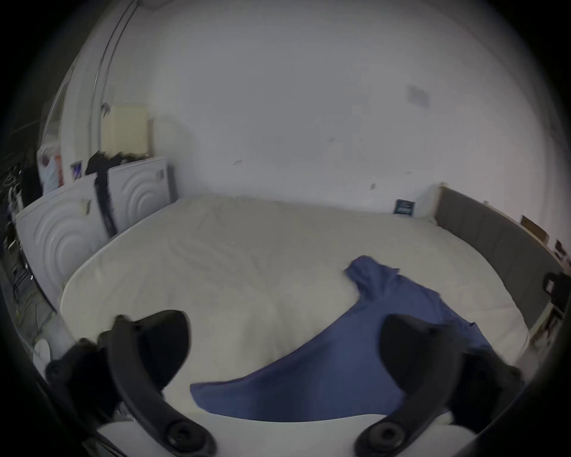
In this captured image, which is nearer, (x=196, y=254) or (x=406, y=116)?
(x=196, y=254)

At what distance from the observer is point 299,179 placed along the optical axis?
3.765 feet

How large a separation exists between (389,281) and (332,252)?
23.0 centimetres

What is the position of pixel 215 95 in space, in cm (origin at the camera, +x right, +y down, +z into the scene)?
(-51.7, -99.2, 92.7)

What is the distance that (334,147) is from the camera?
102.3cm

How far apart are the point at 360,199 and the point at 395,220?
30.6 cm

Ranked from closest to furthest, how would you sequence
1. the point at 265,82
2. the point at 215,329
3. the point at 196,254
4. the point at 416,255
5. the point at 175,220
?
the point at 215,329, the point at 196,254, the point at 416,255, the point at 175,220, the point at 265,82

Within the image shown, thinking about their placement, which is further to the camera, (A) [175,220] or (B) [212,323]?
(A) [175,220]

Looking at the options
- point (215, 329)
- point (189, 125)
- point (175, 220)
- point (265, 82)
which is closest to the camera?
point (215, 329)

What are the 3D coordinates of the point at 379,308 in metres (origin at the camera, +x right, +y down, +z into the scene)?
(0.250, 0.211, 0.373)

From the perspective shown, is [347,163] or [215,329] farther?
[347,163]

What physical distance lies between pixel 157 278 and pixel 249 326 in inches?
12.81

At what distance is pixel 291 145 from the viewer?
3.456ft

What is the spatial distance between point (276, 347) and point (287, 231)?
1.660 feet

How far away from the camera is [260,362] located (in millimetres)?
255

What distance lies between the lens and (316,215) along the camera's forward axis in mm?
937

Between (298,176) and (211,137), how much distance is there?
0.74 m

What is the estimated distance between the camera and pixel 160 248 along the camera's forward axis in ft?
1.75

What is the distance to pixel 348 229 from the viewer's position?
0.80 meters

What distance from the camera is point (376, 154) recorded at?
1.00 meters

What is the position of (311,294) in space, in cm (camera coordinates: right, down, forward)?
(6.8, 17.2, 42.3)

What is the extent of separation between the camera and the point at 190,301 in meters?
0.36

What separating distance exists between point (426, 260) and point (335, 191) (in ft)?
2.48
